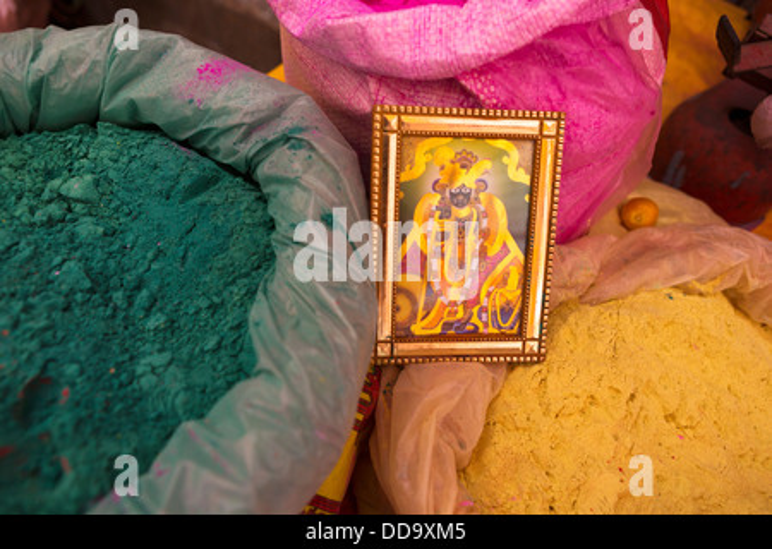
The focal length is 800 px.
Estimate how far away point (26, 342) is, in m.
0.442
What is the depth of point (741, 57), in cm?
68.2
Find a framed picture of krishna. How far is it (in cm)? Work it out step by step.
Position in the image: (464, 232)
Endpoints: (457, 359), (470, 112)
Span in pixels = sqrt((470 - 457)^2 + (359 - 112)^2) = 247 px
Physical span ≈ 17.0 cm
Distance = focal length * physical span / span in pixels = 800 * 17.0 / 247 = 55.1 cm
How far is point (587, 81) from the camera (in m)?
0.563
